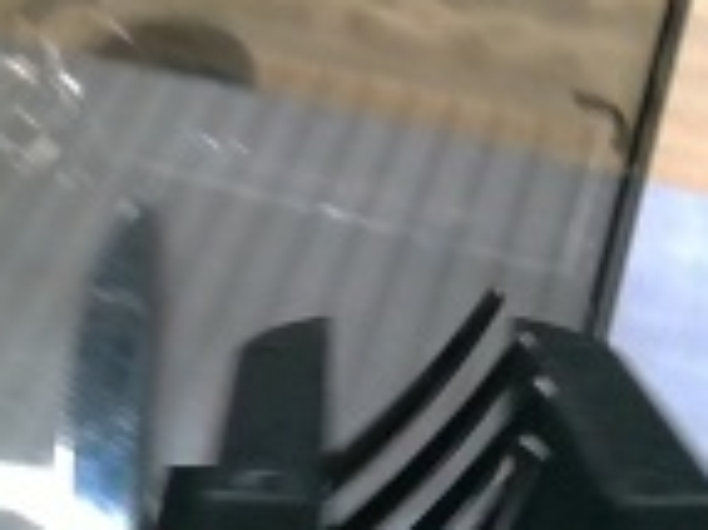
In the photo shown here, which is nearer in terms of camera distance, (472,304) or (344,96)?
(472,304)

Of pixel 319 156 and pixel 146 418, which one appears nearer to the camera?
pixel 146 418

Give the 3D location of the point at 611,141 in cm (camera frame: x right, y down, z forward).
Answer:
(5.6, -2.7, 23.9)

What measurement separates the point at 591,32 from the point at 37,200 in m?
0.12

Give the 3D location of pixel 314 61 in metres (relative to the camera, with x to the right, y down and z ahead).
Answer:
(-0.009, -0.047, 0.253)

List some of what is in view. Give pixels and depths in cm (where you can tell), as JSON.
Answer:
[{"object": "fork", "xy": [418, 497]}, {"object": "knife", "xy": [106, 383], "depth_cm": 20.8}]

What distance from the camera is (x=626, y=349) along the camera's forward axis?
0.704 ft

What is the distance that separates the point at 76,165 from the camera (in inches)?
9.44

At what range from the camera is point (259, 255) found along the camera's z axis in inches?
8.92

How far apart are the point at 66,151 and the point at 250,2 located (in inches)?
2.15

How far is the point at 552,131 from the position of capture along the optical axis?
9.51 inches

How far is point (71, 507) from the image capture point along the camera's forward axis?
194mm

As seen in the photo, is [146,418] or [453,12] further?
[453,12]

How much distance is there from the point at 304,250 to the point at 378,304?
21mm

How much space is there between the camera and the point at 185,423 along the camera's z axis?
0.670ft

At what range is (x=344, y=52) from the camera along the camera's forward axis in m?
0.25

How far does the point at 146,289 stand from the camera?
220 millimetres

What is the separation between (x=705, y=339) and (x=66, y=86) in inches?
6.02
